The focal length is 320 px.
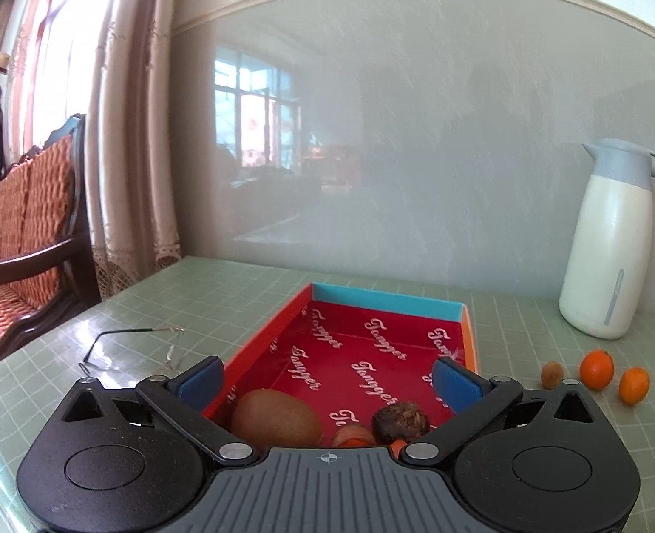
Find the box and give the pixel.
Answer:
(469,329)

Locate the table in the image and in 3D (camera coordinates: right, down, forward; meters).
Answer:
[244,295], at (-0.121, 0.041, 0.451)

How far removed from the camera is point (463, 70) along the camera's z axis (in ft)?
1.30

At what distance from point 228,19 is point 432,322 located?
0.68 meters

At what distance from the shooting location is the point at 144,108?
20.83 inches

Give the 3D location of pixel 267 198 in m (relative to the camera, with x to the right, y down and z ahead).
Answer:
(-0.112, -0.129, 0.586)

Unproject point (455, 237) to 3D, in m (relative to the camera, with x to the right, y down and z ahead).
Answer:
(0.207, -0.048, 0.485)

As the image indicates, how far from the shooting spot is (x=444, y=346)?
318mm

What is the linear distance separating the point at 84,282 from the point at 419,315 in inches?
29.74

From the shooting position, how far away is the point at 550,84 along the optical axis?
34.6 centimetres

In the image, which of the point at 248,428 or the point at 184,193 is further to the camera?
the point at 184,193

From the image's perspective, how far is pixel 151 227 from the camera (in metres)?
0.62

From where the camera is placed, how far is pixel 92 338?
12.46 inches

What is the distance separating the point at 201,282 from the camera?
1.626 feet

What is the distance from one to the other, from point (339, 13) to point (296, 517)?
62.2 centimetres

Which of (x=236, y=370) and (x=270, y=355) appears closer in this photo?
(x=236, y=370)

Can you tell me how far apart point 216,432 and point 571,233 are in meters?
0.55

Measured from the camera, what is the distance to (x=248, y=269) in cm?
55.5

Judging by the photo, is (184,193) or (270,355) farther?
(184,193)

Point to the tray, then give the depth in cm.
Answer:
[387, 302], 32.8 cm
